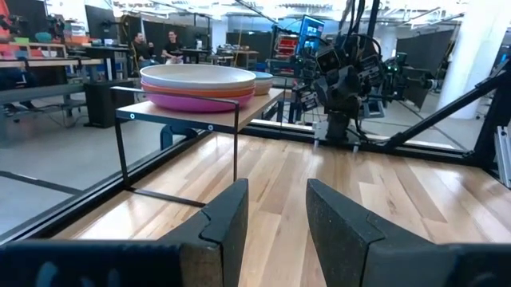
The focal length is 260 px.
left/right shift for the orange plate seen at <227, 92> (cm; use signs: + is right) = -5
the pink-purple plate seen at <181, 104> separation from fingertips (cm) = 30
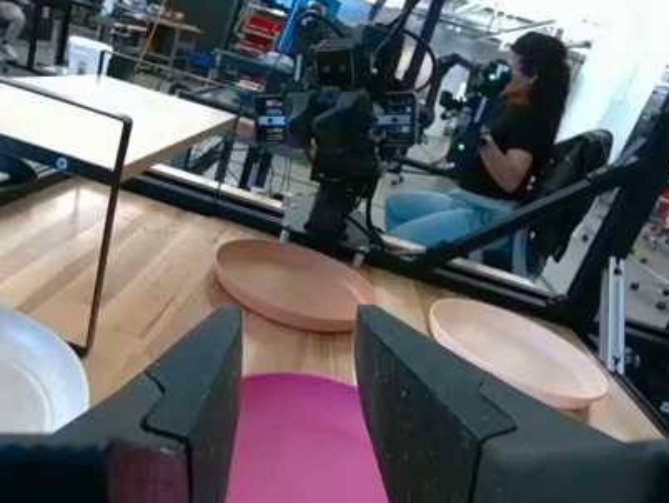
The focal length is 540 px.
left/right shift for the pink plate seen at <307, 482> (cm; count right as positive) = 2
